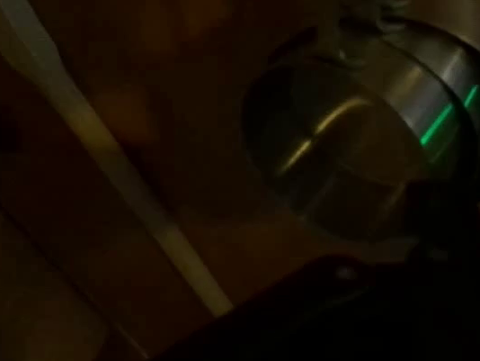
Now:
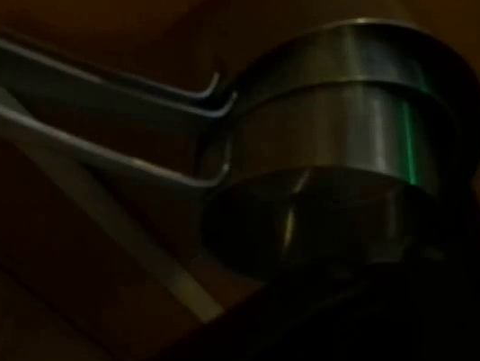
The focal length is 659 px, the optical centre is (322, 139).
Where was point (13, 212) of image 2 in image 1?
[44, 181]
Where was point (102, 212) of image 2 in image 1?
[131, 192]
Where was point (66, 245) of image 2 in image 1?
[88, 218]
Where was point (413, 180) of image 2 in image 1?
moved
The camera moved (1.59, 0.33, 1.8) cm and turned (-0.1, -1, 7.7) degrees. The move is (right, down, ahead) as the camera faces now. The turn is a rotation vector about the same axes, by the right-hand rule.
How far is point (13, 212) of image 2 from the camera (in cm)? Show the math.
In image 1: (44, 181)
Lens distortion: small
With the camera's turn undone = (44, 181) rotated by (0.1, 1, -7.7) degrees = (65, 215)
Disparity in x = 65 - 13 = 52 px
Pixels from centre = 65 - 322 = -257 px
Depth = (focal length * move right - pixels from centre * move ahead) / disparity = (659 * 1.59 - (-257) * 1.8) / 52 = (1047.81 - (-462.6)) / 52 = 1510.41 / 52 = 29.0 cm
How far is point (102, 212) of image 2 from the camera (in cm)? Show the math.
In image 1: (131, 192)
Lens distortion: small
With the camera's turn undone = (131, 192) rotated by (0.1, 1, -7.7) degrees = (152, 215)
Disparity in x = 152 - 102 = 50 px
Pixels from centre = 152 - 322 = -170 px
Depth = (focal length * move right - pixels from centre * move ahead) / disparity = (659 * 1.59 - (-170) * 1.8) / 50 = (1047.81 - (-306)) / 50 = 1353.81 / 50 = 27.1 cm
